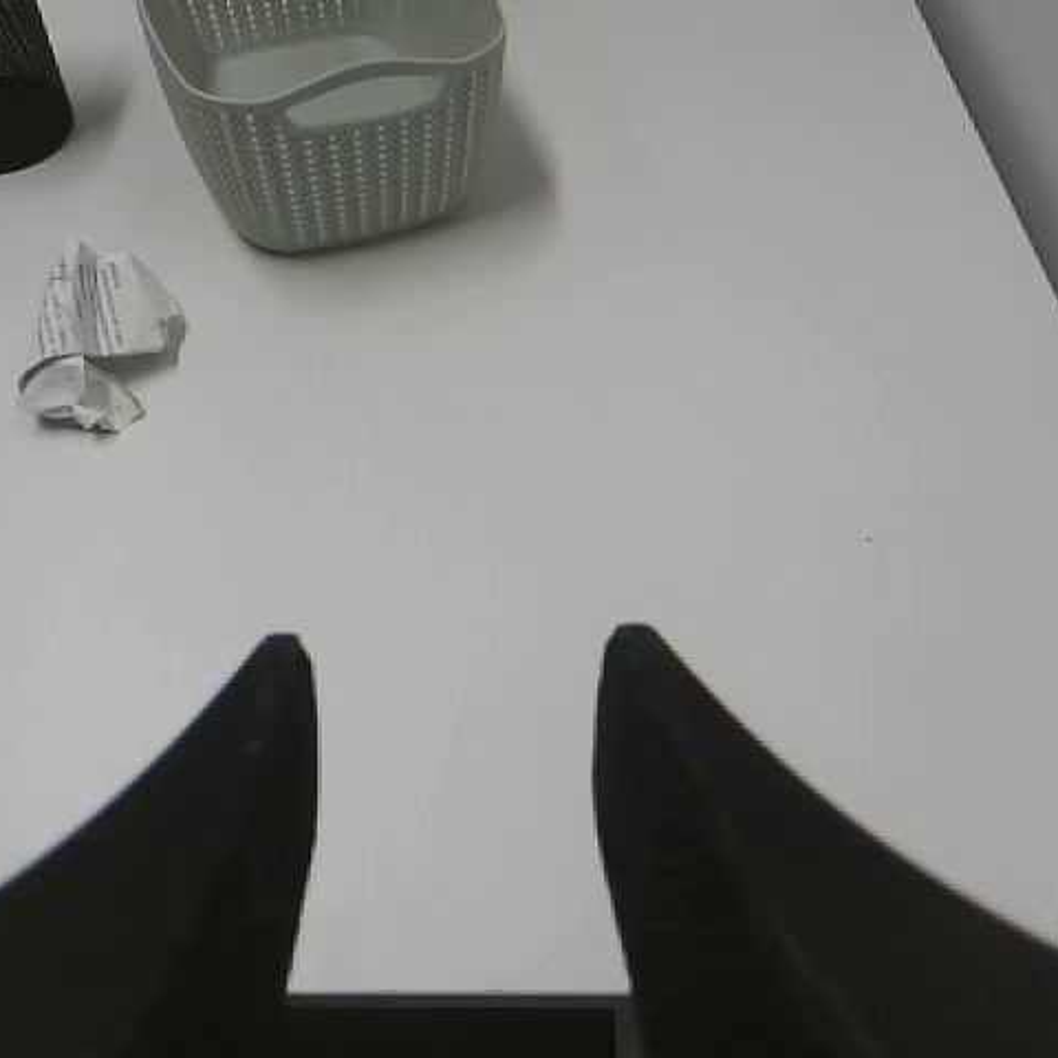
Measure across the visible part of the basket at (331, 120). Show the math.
Real span: about 13.1 cm
Opposite edges: (179, 126), (483, 126)
Span in the image = 483 - 179 = 304 px
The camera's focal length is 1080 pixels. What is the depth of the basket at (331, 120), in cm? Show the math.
Depth = focal length * real span / span in the image = 1080 * 13.1 / 304 = 46.5 cm
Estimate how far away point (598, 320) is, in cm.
47.8
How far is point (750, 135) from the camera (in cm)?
55.5
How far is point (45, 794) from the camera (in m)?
0.350
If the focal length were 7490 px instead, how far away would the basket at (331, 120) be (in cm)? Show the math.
Depth = focal length * real span / span in the image = 7490 * 13.1 / 304 = 322.8 cm
